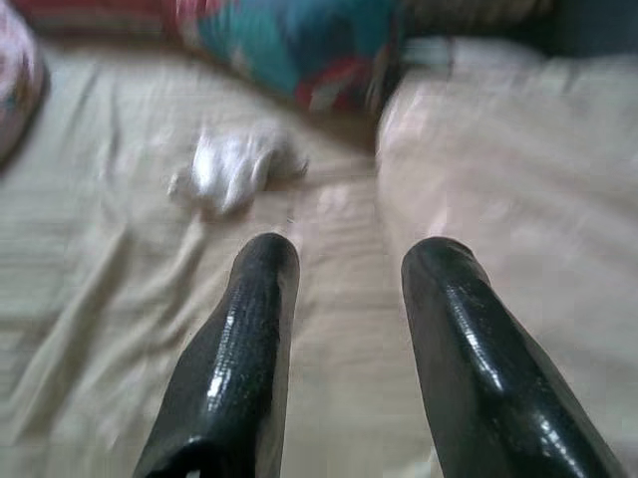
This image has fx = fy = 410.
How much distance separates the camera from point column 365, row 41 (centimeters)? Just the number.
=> 53.4
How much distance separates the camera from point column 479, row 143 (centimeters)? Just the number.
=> 40.9
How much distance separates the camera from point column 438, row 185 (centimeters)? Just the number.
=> 38.2
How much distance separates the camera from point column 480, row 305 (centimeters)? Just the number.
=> 6.9
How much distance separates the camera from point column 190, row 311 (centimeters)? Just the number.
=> 41.9
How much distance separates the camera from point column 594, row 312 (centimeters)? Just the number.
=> 27.4
